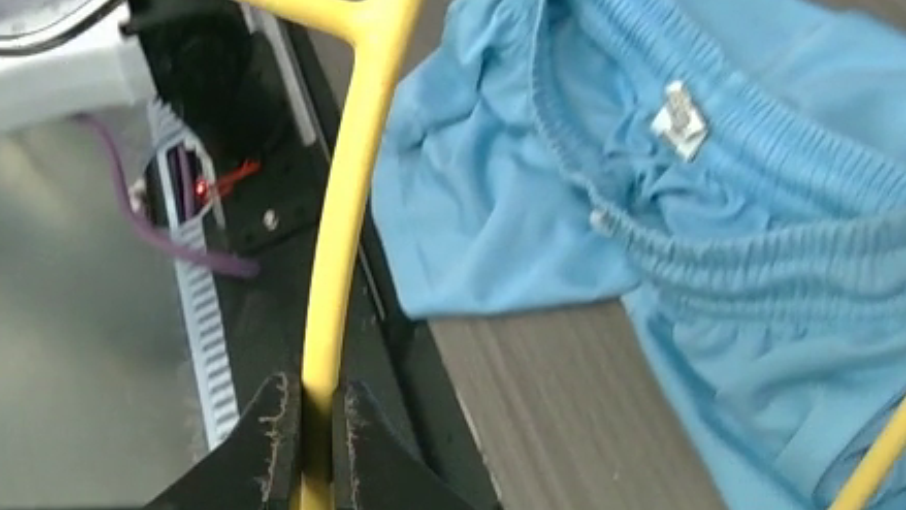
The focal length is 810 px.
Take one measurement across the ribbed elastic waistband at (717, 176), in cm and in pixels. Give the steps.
Real span ≈ 23.2 cm
Endpoints: (533, 37), (899, 313)
Span in pixels = sqrt((899 - 533)^2 + (313 - 37)^2) = 458 px
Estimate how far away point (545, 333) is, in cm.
44.5
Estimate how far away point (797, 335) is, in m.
0.34
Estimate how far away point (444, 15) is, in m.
0.58
